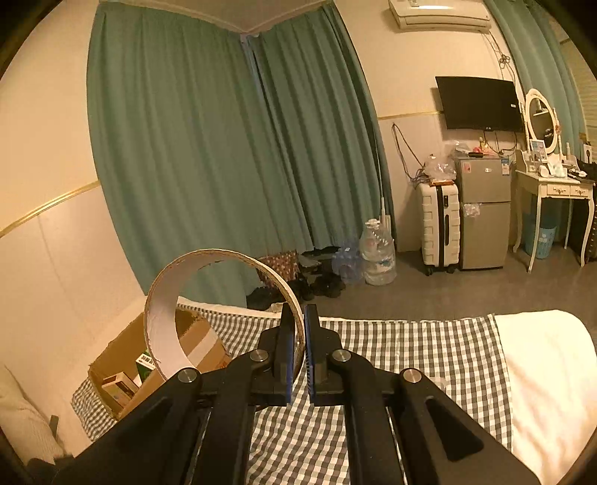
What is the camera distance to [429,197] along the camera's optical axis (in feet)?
4.11

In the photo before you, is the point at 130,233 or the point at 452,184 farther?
the point at 452,184

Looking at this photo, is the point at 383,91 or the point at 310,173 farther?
the point at 310,173

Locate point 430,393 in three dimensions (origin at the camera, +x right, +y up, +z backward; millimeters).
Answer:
(41, -45, -52)

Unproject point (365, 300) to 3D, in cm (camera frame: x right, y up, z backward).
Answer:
(42.8, -33.1, -143.9)

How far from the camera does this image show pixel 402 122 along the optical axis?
4.738ft

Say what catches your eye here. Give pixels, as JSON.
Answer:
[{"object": "empty cardboard tape ring", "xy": [220, 309]}]

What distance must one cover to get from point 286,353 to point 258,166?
1.83 m

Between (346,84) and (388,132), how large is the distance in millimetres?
540

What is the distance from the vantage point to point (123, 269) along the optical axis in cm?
75.9

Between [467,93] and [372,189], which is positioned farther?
[372,189]

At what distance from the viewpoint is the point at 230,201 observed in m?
1.48

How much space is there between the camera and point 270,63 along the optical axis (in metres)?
1.62

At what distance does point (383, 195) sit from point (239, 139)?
1.23 meters

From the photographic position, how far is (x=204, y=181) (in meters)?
1.26

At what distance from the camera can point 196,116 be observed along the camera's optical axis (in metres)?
1.17

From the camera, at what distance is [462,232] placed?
4.123 feet

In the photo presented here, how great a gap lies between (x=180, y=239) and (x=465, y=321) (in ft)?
4.05
